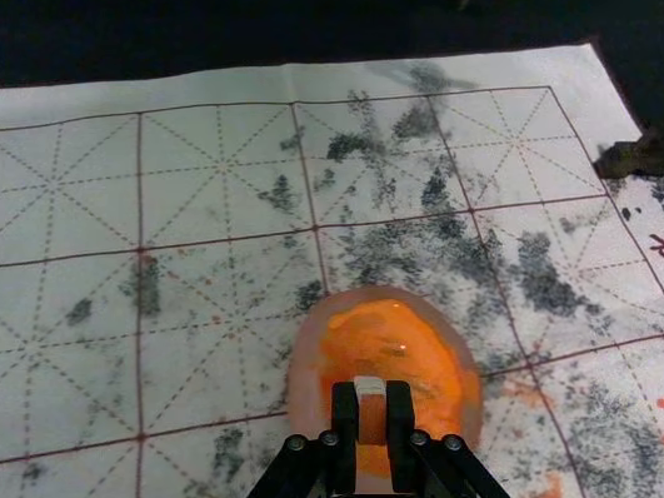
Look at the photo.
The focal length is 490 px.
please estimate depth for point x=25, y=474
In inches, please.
8.7
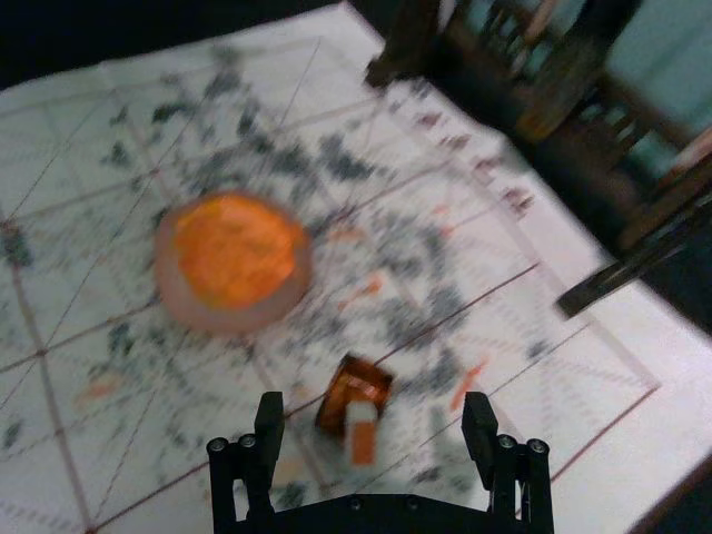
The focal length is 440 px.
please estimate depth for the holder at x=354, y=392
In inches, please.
7.6
